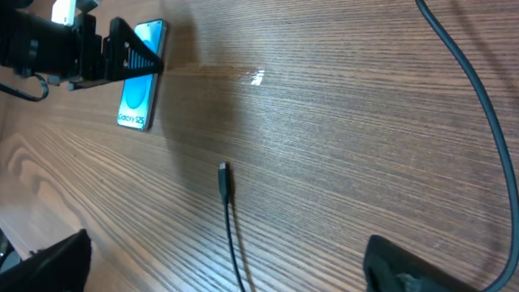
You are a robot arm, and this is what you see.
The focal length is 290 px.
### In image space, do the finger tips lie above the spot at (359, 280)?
yes

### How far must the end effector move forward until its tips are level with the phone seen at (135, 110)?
295 millimetres

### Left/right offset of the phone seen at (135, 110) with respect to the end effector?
left by 124 millimetres

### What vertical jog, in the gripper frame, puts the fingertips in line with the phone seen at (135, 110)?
down by 53 millimetres

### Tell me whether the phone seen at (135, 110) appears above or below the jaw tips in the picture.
above

